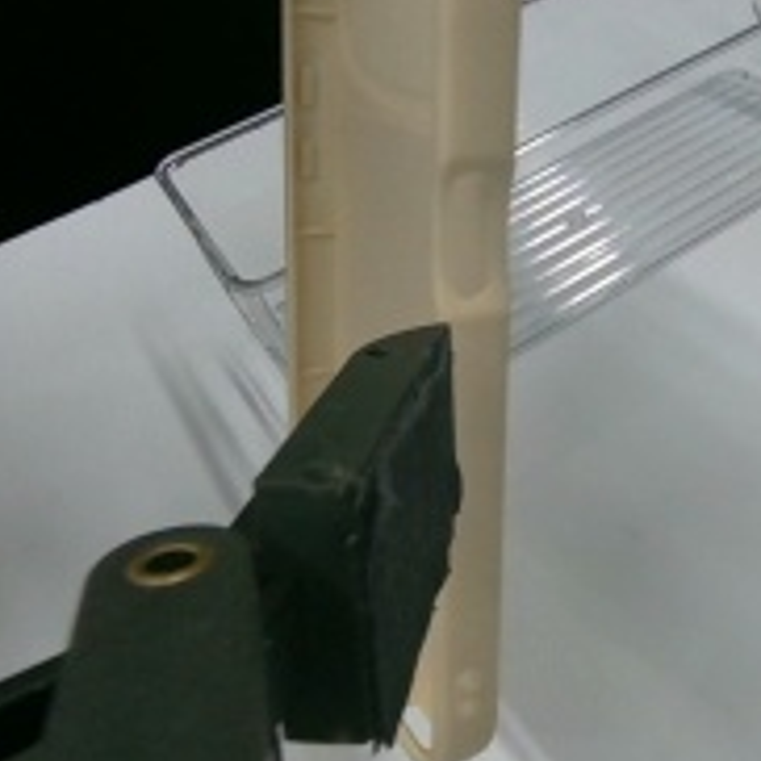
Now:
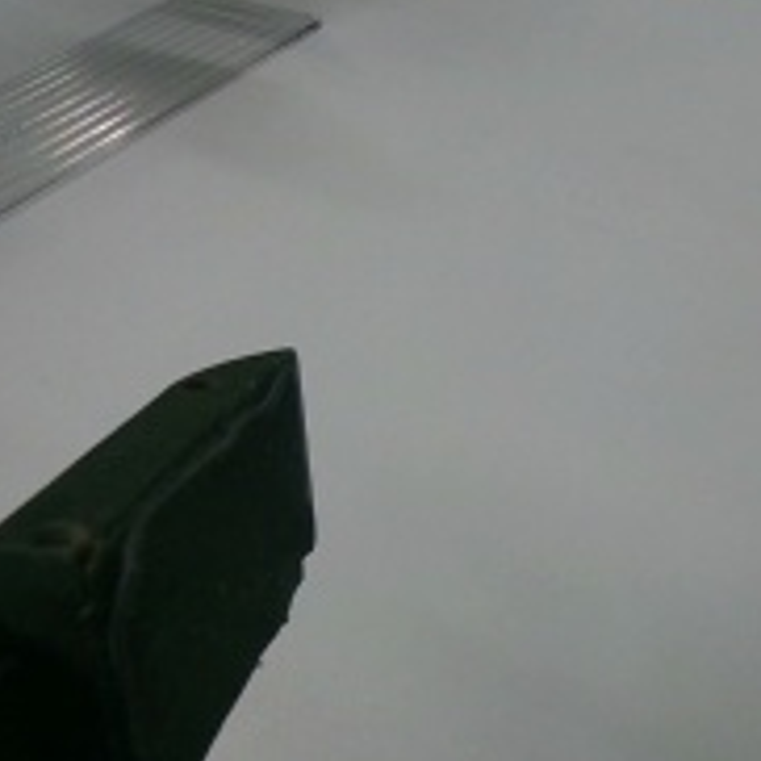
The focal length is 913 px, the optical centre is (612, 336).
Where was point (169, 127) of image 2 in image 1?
[736, 228]
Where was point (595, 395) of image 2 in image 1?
out of view
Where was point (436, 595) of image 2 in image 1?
out of view
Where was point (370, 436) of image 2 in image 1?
out of view
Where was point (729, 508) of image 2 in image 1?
out of view
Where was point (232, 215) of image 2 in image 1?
out of view
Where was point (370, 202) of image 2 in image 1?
out of view
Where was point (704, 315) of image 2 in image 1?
out of view
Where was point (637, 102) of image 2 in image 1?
out of view
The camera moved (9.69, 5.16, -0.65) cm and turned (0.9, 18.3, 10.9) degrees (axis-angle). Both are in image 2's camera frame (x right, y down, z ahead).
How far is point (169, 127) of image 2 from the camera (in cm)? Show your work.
Match in image 1: (736, 228)
Lens distortion: small
With the camera's turn undone = (736, 228) rotated by (-0.9, -18.3, -10.9) degrees = (422, 248)
Shift in x = 422 − 169 = 253 px
Pixels from centre = 422 − 612 = -190 px
Depth = (focal length × move right − pixels from centre × move ahead) ÷ shift = (913 × 9.69 − (-190) × (-0.65)) ÷ 253 = (8846.97 − 123.5) ÷ 253 = 8723.47 ÷ 253 = 34.5 cm
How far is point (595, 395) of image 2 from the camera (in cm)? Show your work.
Match in image 1: out of view, so can't triangulate
Estimated depth ≈ 23.0 cm
